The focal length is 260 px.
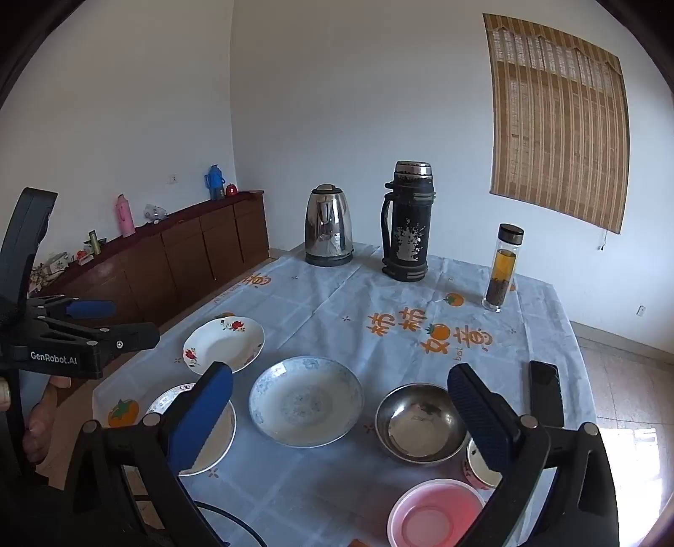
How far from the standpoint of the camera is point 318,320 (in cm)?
58.0

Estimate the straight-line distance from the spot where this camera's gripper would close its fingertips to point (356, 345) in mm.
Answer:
387

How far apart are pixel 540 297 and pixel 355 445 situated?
70.5 cm

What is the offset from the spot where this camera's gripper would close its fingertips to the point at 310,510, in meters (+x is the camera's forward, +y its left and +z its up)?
(0.107, 0.038, -0.242)

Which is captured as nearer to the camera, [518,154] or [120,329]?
[120,329]

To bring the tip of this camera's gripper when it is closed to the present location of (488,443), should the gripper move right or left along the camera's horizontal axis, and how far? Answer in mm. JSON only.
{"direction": "right", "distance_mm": 52}

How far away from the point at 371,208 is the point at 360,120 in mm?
760

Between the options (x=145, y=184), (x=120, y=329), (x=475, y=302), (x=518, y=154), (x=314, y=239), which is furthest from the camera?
(x=145, y=184)

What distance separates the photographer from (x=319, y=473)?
28.4 cm

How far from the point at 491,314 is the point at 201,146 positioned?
112.84 inches

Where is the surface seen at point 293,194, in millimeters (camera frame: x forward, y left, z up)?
(2386, 455, 933)

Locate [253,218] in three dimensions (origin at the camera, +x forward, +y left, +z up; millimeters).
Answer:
(2534, 905, 752)

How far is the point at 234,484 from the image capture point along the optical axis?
0.849ft

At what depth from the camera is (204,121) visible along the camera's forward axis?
202.7 centimetres

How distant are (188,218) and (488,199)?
2.397m

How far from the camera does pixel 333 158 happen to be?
2013 millimetres

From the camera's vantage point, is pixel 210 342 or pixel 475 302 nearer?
pixel 210 342

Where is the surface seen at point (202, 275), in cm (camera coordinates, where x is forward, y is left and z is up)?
(213.7, 126.1, 13.3)

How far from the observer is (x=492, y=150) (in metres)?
1.378

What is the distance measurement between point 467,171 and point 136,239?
8.360 ft

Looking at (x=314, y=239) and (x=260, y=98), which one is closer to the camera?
(x=314, y=239)

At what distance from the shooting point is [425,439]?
0.295 metres

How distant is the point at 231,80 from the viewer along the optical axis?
6.627 ft

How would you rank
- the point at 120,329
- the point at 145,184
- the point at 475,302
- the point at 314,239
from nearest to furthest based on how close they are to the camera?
the point at 120,329
the point at 475,302
the point at 314,239
the point at 145,184

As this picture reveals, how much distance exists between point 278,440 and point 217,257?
2279 millimetres

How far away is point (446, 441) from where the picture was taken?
27.8cm

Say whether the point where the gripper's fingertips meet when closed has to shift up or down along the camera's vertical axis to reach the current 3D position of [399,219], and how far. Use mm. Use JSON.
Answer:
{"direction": "up", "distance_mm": 222}
